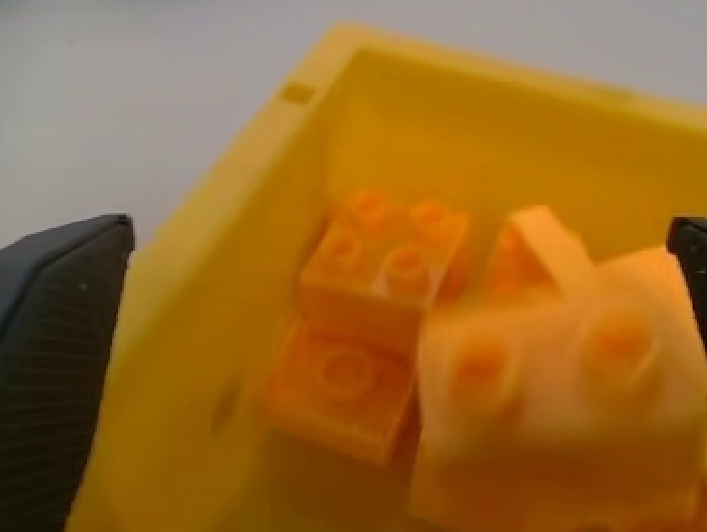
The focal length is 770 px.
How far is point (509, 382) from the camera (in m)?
0.12
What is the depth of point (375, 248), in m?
0.18
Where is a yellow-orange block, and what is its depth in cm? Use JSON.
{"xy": [340, 395], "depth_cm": 17.2}
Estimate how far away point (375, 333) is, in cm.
17.6
